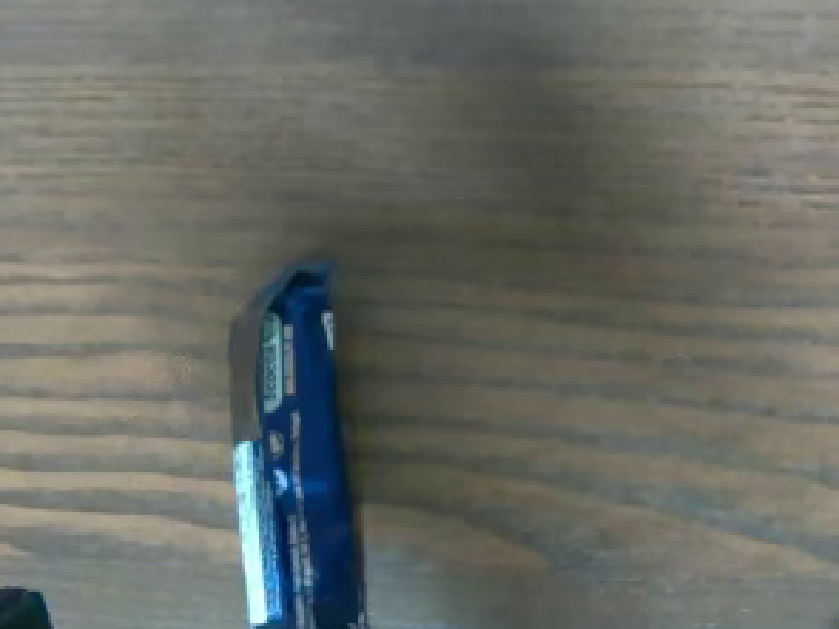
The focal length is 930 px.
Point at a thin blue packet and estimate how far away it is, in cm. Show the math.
Pixel: (297, 516)
Edge pixels: (242, 555), (358, 543)
Size in pixels = sqrt((358 - 242)**2 + (555 - 543)**2) = 117 px
Actual size ~ 2.8 cm
Depth = focal length * actual size / size in pixels = 930 * 2.8 / 117 = 22.3 cm
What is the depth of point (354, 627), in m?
0.222
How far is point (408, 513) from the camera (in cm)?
24.0
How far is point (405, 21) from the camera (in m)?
0.277
